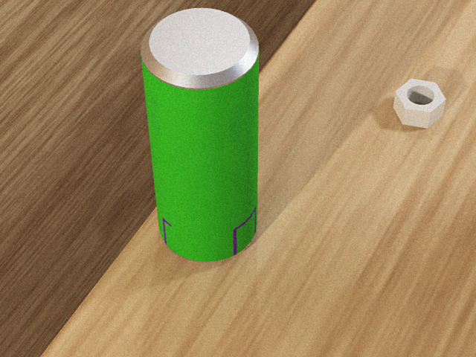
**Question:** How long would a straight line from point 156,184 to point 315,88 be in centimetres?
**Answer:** 15.6 cm

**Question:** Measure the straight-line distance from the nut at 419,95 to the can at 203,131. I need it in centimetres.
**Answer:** 19.9 cm

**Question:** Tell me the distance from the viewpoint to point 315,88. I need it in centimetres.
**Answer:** 64.1 cm

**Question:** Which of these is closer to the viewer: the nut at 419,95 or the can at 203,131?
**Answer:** The can

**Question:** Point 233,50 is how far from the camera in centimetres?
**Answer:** 46.5 cm

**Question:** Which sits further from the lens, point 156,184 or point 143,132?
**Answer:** Point 143,132

